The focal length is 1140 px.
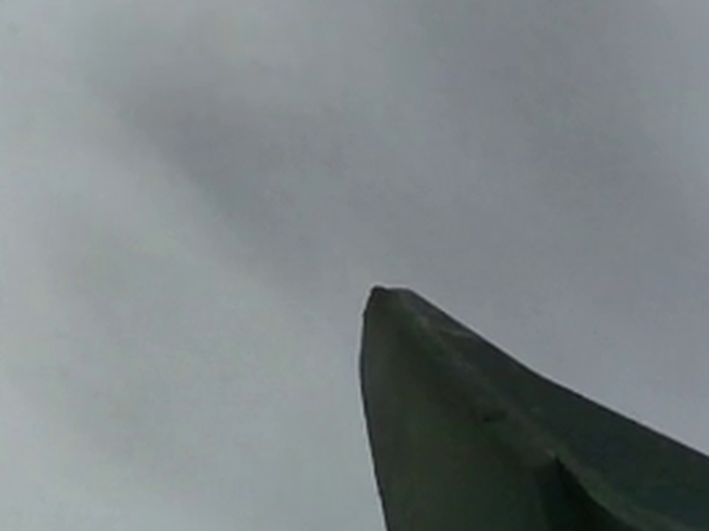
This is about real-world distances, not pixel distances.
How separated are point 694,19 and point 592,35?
0.65 inches

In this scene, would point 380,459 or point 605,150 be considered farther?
point 605,150

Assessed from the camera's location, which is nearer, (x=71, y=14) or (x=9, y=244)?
(x=71, y=14)

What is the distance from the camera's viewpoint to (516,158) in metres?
0.212

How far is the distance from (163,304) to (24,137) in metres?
0.044

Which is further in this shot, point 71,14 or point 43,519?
point 43,519

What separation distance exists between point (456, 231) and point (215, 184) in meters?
0.046

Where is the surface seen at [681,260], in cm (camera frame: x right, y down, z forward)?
(5.9, -0.2, 22.5)

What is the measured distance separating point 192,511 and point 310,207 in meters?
0.081

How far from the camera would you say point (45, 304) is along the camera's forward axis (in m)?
0.223

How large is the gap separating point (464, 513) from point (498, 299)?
0.123 m

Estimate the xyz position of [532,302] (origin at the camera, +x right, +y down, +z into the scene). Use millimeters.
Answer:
(33, 7, 229)

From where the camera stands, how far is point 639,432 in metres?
0.102

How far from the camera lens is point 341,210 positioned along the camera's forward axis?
0.216 metres

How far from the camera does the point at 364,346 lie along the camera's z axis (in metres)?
0.151

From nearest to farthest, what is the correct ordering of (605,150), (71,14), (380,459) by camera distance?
(380,459) → (71,14) → (605,150)

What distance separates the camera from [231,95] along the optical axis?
0.202 meters

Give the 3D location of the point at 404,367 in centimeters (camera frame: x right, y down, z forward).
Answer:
(0.5, 1.1, 13.0)

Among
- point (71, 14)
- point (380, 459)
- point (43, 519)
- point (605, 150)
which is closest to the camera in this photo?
point (380, 459)

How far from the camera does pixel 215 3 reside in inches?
7.58

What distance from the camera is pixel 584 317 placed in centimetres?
23.2

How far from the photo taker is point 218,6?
0.632 feet
